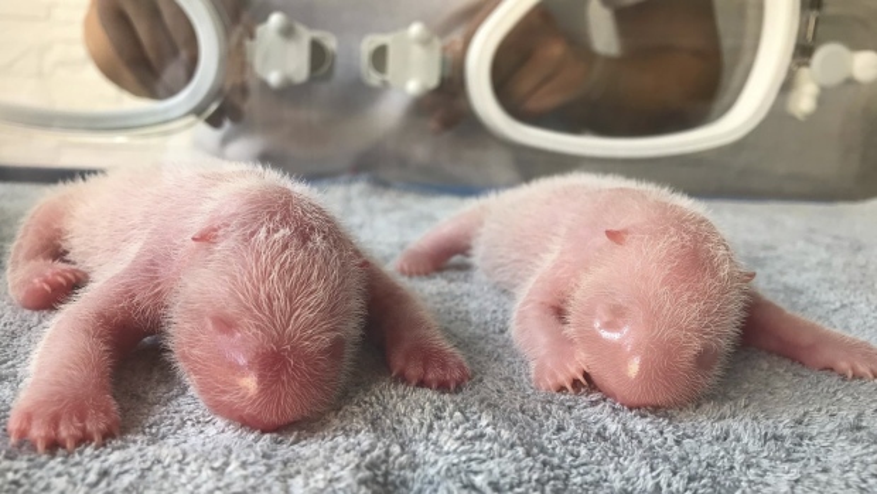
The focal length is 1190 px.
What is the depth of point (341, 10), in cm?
66.6
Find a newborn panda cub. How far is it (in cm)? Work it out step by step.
Location: (207, 300)
Opposite edges: (12, 288), (427, 313)
Apparent span = √((427 − 12)² + (313 − 288)²) = 416 px
Physical span ≈ 13.2 cm
Depth = focal length × physical span ÷ apparent span = 1190 × 13.2 ÷ 416 = 37.8 cm
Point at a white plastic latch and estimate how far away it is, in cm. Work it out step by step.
Location: (290, 51)
Opposite edges: (246, 47), (334, 57)
Apparent span = √((334 − 246)² + (57 − 47)²) = 89 px
Physical span ≈ 4.9 cm
Depth = focal length × physical span ÷ apparent span = 1190 × 4.9 ÷ 89 = 65.5 cm
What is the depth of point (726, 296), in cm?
40.2
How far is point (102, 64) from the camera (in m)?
0.62
